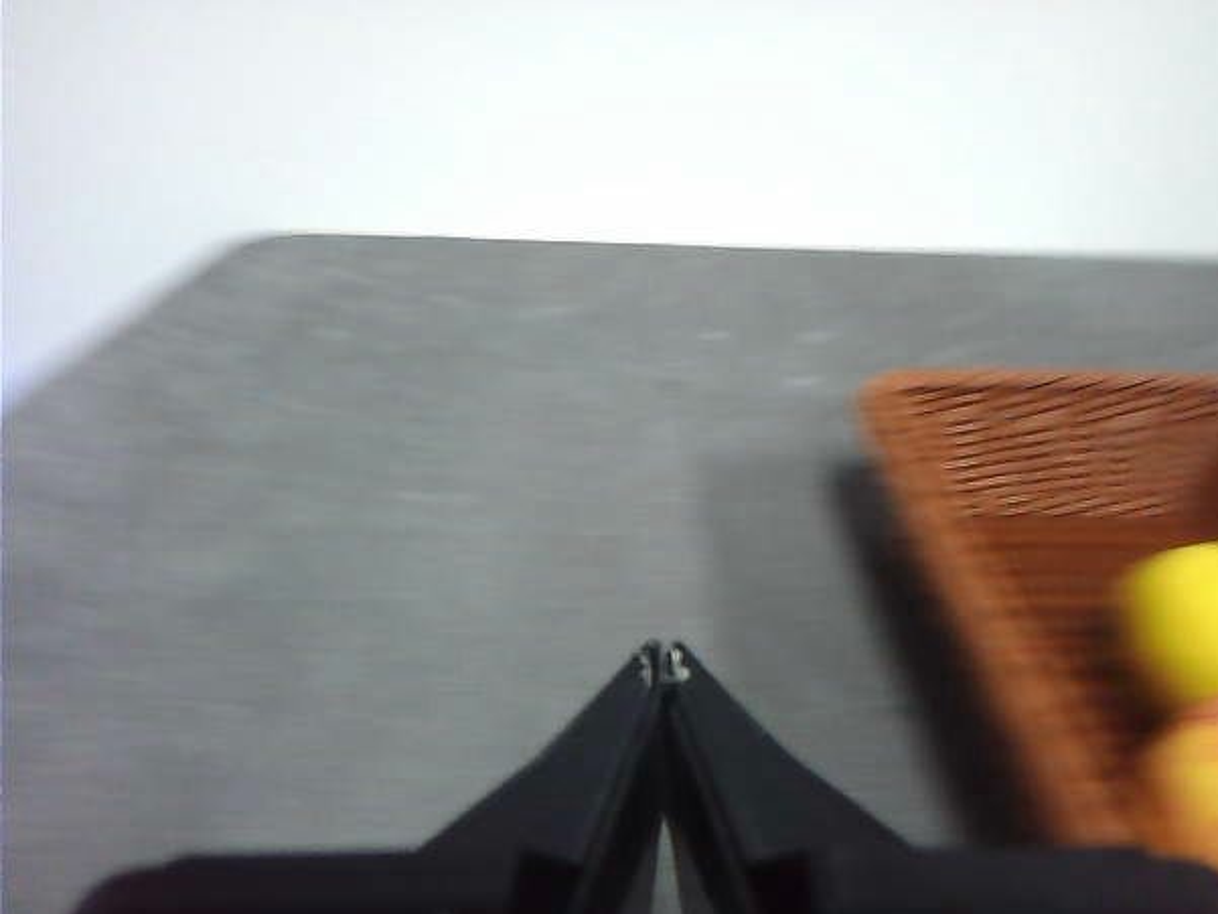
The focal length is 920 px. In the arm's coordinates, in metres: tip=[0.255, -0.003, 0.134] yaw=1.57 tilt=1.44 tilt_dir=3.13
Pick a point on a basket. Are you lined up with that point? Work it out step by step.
Basket: pixel (1036, 548)
Where the gripper would land if lowered vertically: below the picture
Error right in the picture: about 0.161 m
Error up in the picture: about 0.215 m
Picture right, in the arm's axes = (cos(yaw), sin(yaw)) = (cos(1.57), sin(1.57)) = (0.001, 1.000)
Picture up, in the arm's axes = (-sin(yaw), cos(yaw)) = (-1.000, 0.001)
Move = error right * picture right + error up * picture up = 0.161 * (0.001, 1.000) + 0.215 * (-1.000, 0.001) = (-0.215, 0.161) m
New position = tip + move = (0.255, -0.003) + (-0.215, 0.161) = (0.040, 0.158) m
Length of the move = sqrt((-0.215)^2 + 0.161^2) = 0.269 m
Lined up (within 0.02 m)? 0.269 >= 0.02, so no
